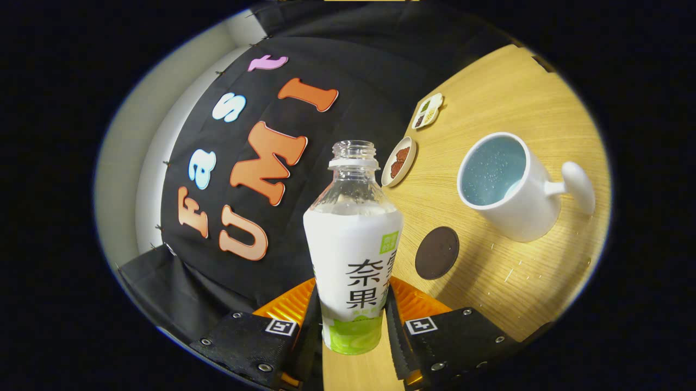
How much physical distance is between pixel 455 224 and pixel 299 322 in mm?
244

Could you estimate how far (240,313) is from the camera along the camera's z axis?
2.49 inches

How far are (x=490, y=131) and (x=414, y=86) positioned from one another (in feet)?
2.412

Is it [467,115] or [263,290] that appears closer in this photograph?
[467,115]

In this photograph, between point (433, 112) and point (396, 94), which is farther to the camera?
point (396, 94)

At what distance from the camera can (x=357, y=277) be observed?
3.50 inches

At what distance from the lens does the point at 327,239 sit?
85 mm

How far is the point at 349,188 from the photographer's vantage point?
9.6 cm

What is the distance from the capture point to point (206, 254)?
0.731 metres

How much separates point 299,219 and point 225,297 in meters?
0.708

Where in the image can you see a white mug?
(510,187)

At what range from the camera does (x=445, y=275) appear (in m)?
0.196

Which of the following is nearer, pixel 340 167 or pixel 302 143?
pixel 340 167

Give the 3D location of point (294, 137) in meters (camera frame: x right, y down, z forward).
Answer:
(-0.249, -0.326, 0.697)

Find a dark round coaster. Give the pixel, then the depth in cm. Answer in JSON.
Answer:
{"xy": [437, 253], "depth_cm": 23.3}

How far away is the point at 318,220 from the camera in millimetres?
86

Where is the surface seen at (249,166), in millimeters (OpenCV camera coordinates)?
(-462, -187, 695)

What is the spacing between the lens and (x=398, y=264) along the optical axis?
32.4cm

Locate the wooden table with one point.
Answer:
(506,92)

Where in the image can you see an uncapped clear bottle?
(353, 250)

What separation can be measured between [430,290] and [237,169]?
2.843 ft
